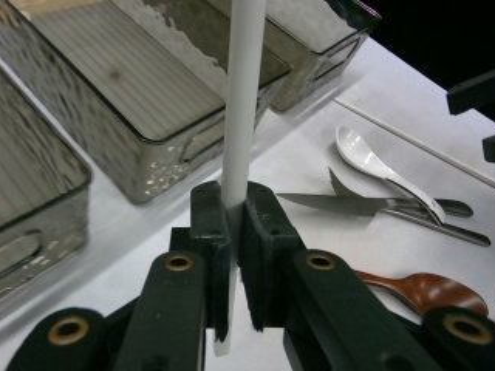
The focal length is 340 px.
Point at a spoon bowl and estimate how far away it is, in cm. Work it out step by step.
Pixel: (427, 291)
Edges: (420, 314), (421, 272)
Span in the image = √((421 − 420)² + (314 − 272)²) = 42 px
Actual span ≈ 3.4 cm
Depth = focal length × actual span / span in the image = 340 × 3.4 / 42 = 27.5 cm
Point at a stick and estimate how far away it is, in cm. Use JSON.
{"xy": [240, 57], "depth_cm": 7.3}
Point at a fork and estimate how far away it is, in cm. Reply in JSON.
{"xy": [416, 215], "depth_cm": 31.9}
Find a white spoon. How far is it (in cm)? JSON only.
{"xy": [355, 150], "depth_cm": 33.8}
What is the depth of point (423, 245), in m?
0.308
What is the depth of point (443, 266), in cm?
29.9
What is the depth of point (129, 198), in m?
0.255
